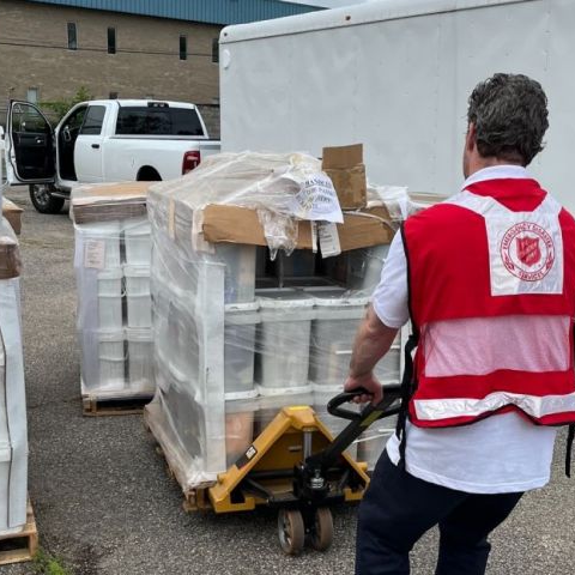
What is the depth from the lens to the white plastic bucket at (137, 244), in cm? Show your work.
Edge pixels: (137, 220), (138, 264)
Physical size parallel to the image plane: about 28.9 cm
Size in pixels = sqrt((138 - 137)^2 + (264 - 220)^2) = 44 px
Focal length: about 780 px
Depth = focal length * physical size / size in pixels = 780 * 28.9 / 44 = 512.3 cm
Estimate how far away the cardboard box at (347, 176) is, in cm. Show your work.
Edge pixels: (342, 145), (348, 210)
Physical size parallel to the image plane: about 29.6 cm
Size in pixels = sqrt((348 - 342)^2 + (210 - 145)^2) = 65 px
Depth = focal length * physical size / size in pixels = 780 * 29.6 / 65 = 355.2 cm
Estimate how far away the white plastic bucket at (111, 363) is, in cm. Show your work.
Edge pixels: (111, 330), (113, 389)
Physical size parallel to the image plane: about 39.2 cm
Size in pixels = sqrt((113 - 111)^2 + (389 - 330)^2) = 59 px
Depth = focal length * physical size / size in pixels = 780 * 39.2 / 59 = 518.2 cm
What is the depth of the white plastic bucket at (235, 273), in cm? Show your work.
Edge pixels: (235, 244), (235, 303)
Physical size parallel to the image plane: about 26.7 cm
Size in pixels = 303 - 244 = 59 px
Depth = focal length * physical size / size in pixels = 780 * 26.7 / 59 = 353.0 cm
